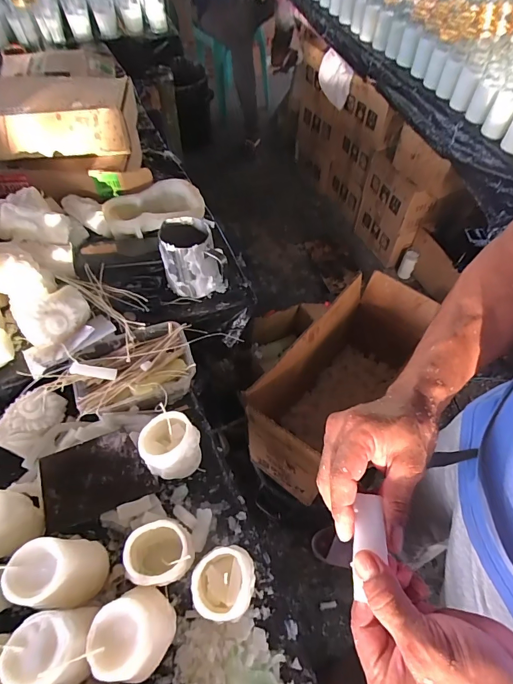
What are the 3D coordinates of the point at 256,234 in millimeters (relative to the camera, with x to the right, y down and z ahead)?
(8, -510, 1899)

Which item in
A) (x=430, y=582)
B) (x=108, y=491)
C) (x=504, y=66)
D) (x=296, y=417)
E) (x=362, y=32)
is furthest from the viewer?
(x=362, y=32)

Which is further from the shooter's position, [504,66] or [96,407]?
[504,66]

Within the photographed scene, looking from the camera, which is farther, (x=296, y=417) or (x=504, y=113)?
(x=504, y=113)

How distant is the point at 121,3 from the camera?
1.25 metres

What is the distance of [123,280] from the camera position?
0.70 metres

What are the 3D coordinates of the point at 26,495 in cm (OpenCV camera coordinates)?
(-29.4, 19.9, 49.8)

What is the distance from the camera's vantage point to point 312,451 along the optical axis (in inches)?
23.97

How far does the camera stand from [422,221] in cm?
157.4

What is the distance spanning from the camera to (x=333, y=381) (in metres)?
0.97

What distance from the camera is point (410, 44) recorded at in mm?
1322

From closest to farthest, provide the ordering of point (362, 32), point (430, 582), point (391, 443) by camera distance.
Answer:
point (391, 443)
point (430, 582)
point (362, 32)

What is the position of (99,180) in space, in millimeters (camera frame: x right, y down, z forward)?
(-293, -300, 774)

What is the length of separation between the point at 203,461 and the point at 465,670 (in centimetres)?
41.4

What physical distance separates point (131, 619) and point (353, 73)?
193.7 cm

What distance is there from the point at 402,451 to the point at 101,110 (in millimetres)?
779

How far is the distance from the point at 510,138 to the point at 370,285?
0.61 m

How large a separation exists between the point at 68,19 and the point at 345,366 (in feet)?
4.14

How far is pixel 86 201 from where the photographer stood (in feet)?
2.50

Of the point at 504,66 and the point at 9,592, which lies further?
the point at 504,66

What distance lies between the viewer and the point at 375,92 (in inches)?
60.80

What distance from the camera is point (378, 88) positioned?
1479 mm

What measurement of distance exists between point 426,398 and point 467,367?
0.06m
